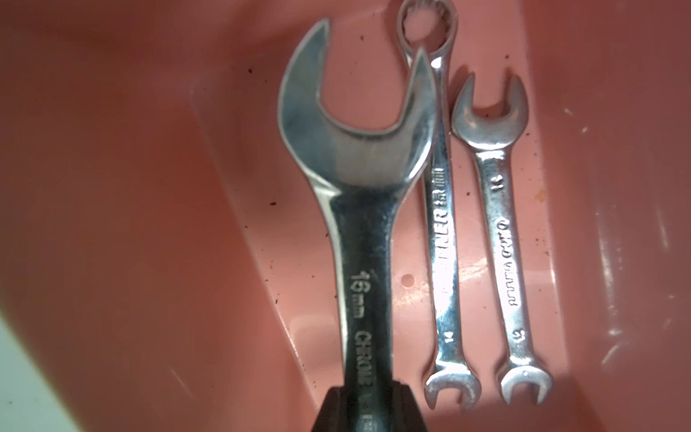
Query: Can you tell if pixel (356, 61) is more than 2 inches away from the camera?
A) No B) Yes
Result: B) Yes
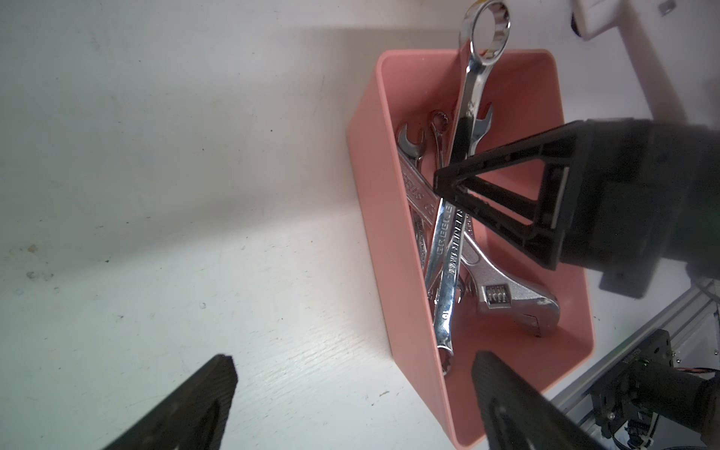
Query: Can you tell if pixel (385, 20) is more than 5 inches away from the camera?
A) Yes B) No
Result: A) Yes
